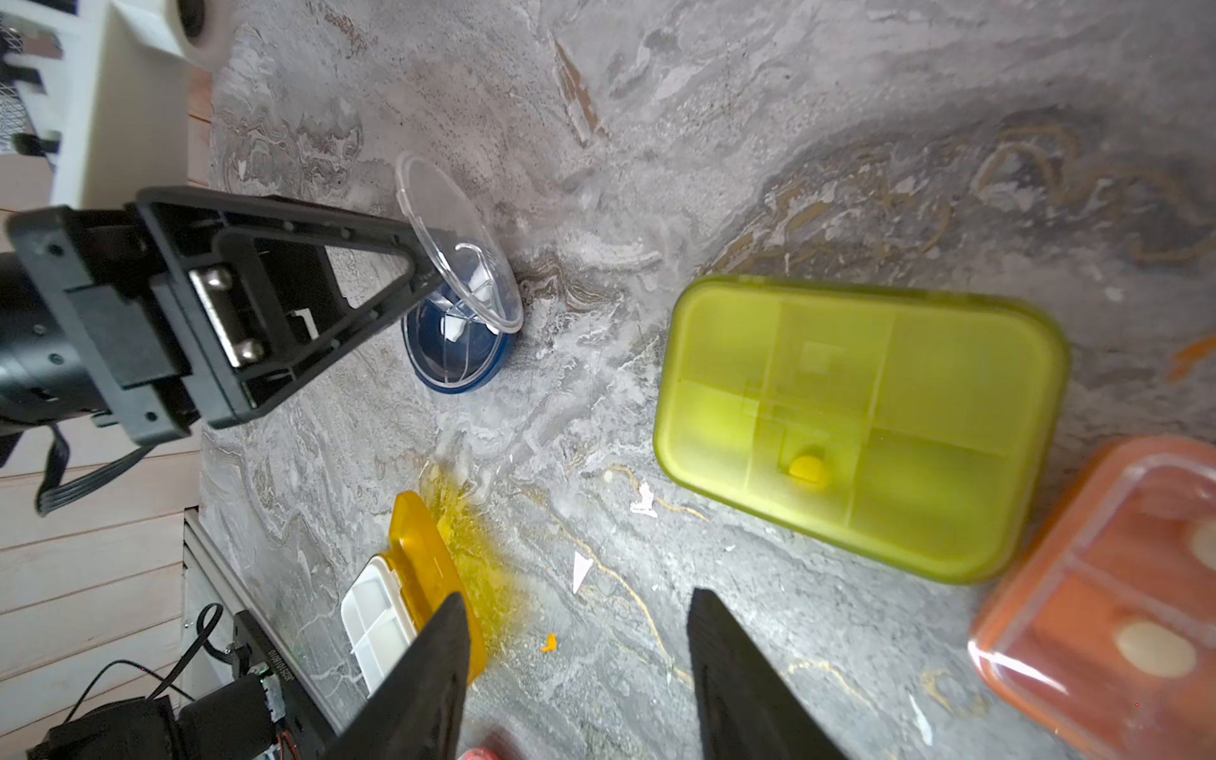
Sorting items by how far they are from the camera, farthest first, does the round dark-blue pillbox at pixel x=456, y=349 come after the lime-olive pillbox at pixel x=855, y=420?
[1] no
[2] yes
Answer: [1]
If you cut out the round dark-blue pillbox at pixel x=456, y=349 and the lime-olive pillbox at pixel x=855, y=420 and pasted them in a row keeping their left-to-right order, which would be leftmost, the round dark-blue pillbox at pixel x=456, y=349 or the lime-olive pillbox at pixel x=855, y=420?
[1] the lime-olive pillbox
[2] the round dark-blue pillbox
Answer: [2]
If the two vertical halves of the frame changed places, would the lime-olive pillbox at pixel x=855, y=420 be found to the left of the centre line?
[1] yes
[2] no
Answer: [1]
